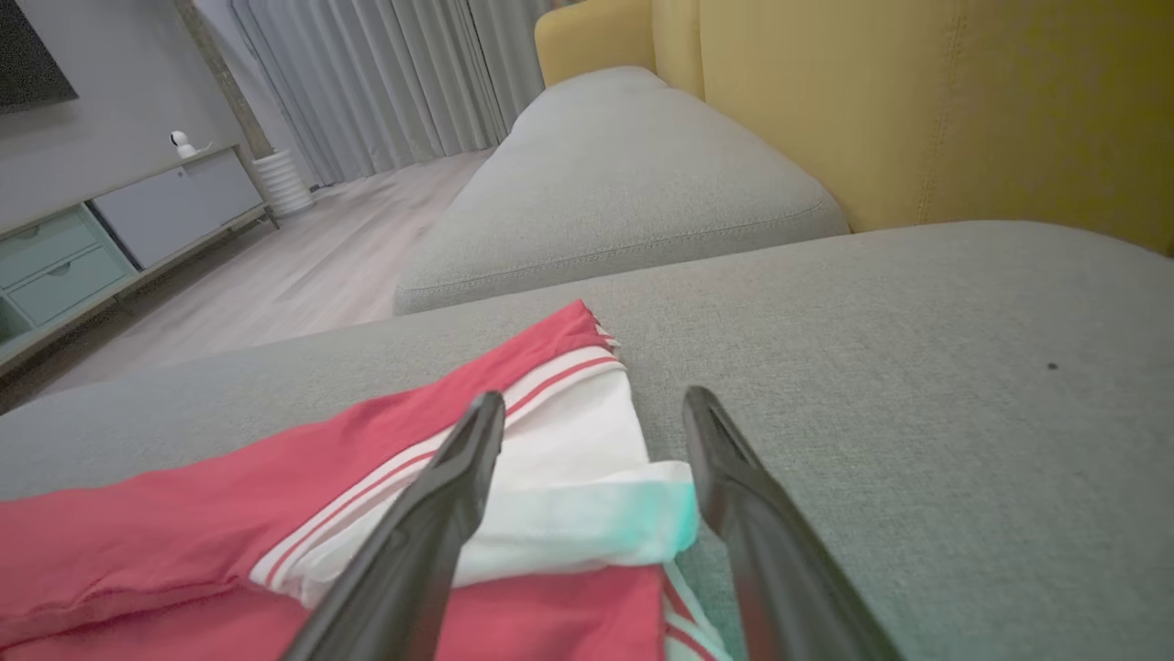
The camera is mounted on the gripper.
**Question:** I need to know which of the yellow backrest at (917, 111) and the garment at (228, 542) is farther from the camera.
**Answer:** The yellow backrest

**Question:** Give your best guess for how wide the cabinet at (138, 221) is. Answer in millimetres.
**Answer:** 319mm

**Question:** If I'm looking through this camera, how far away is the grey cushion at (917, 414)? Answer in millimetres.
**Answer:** 177mm

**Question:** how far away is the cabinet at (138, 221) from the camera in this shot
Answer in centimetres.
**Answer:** 184.6cm

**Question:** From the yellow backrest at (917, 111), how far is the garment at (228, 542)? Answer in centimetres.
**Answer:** 58.0cm

